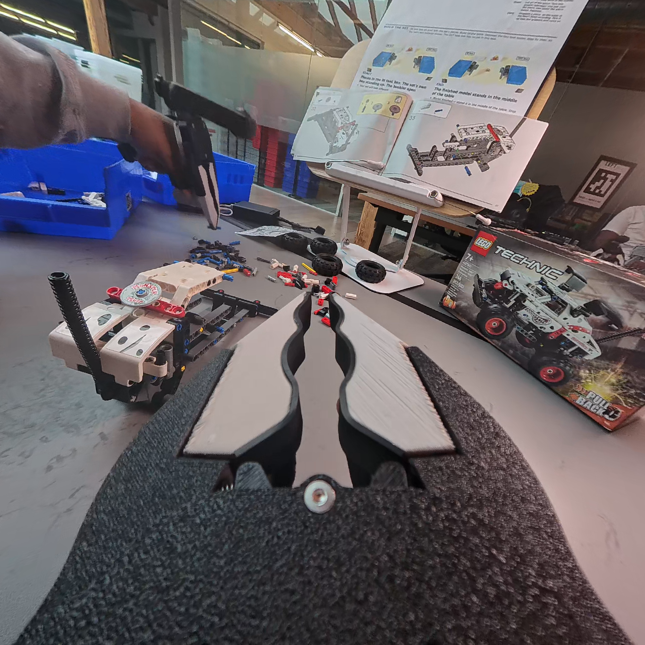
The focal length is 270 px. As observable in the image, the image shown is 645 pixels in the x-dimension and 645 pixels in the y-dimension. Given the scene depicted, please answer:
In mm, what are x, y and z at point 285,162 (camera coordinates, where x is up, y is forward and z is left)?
(2798, 4721, 642)

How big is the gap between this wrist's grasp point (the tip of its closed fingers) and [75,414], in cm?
19.3

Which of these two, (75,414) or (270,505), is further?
(75,414)

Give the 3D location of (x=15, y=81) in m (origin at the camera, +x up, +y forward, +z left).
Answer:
(0.247, 0.278, 0.315)

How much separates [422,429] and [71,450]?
21.6cm

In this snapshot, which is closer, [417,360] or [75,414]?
[417,360]

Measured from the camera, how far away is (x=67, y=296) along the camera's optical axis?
4.94 inches

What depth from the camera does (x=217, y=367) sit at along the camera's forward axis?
87 mm

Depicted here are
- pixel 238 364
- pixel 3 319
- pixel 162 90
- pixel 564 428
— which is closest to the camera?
pixel 238 364

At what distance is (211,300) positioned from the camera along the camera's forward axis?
0.340 meters

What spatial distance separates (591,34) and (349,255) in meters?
4.616

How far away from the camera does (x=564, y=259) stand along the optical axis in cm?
31.5

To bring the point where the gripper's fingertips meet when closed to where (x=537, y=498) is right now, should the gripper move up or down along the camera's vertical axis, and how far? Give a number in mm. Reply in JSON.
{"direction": "down", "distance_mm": 50}

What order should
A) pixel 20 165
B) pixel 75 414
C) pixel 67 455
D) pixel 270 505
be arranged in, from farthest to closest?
pixel 20 165, pixel 75 414, pixel 67 455, pixel 270 505

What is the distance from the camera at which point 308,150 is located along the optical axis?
20.08 inches

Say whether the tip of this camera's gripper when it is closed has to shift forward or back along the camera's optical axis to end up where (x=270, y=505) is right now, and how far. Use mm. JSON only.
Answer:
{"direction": "back", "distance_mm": 102}

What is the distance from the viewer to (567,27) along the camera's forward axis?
1.186 ft

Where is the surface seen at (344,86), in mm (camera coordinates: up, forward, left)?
(422, 485, -39)

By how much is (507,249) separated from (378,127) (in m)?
0.280

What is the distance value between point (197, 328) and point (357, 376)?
0.185 metres

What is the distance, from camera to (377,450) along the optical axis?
6.7 centimetres

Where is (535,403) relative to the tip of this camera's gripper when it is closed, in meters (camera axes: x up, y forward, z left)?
(-0.106, 0.153, -0.241)

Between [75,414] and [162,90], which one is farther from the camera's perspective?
[162,90]

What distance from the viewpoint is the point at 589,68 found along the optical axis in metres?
2.982

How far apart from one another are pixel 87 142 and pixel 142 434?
0.740 meters

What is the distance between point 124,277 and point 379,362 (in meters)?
0.380

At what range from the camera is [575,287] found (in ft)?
1.002
